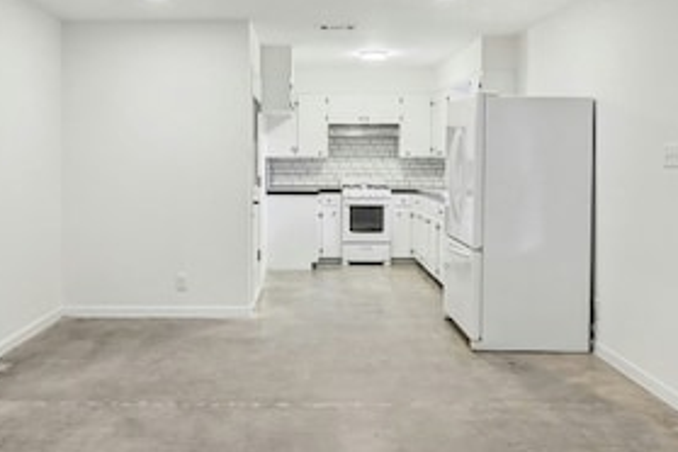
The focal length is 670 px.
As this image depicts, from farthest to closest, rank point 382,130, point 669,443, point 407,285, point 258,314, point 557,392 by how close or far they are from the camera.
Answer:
point 382,130, point 407,285, point 258,314, point 557,392, point 669,443

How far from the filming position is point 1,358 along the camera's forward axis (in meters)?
4.28

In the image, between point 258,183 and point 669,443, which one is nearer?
point 669,443

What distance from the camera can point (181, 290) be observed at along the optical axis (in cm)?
546

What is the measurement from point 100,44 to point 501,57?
11.7 feet

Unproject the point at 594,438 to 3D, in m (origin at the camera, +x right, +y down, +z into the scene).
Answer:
(1.16, 0.95, 3.34)

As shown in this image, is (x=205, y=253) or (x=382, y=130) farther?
(x=382, y=130)

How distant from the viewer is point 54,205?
517 centimetres

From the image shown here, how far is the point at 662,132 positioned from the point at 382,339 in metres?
2.30

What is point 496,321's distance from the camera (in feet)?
15.4

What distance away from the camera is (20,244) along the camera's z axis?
4.55 m

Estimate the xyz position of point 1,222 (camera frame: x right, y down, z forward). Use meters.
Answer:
(-2.19, -0.03, 4.24)

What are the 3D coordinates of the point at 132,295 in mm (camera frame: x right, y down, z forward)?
(-1681, 538, 5444)

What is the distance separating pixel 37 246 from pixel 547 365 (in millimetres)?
3603

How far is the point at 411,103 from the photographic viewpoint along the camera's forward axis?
822 centimetres

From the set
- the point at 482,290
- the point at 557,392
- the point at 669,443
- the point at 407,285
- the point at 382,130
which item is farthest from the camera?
the point at 382,130

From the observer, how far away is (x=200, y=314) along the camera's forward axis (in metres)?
5.48

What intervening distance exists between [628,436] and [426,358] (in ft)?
4.56

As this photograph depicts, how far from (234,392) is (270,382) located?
0.25m

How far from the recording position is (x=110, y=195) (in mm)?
5350

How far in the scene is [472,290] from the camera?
471cm

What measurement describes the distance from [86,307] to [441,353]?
2823 millimetres

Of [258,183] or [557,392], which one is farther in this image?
[258,183]
